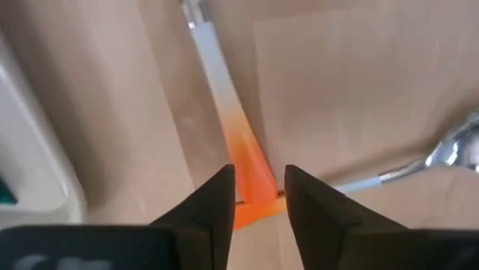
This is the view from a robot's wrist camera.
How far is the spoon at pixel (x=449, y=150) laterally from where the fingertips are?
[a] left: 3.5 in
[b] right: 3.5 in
b
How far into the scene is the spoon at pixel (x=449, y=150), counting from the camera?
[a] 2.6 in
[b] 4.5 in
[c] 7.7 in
b
